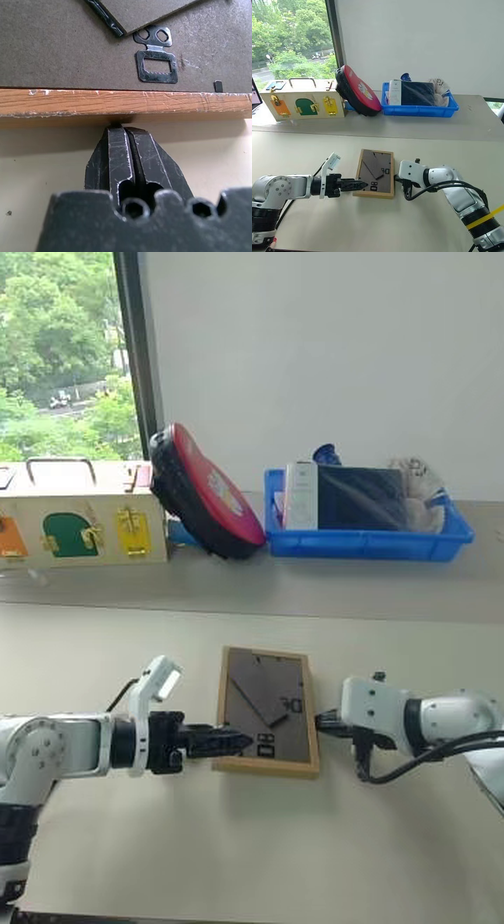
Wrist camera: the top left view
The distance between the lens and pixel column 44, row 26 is 84mm.
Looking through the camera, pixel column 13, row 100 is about 70mm away.
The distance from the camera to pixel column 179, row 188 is 61mm.
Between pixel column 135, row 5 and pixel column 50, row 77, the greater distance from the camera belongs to pixel column 135, row 5.
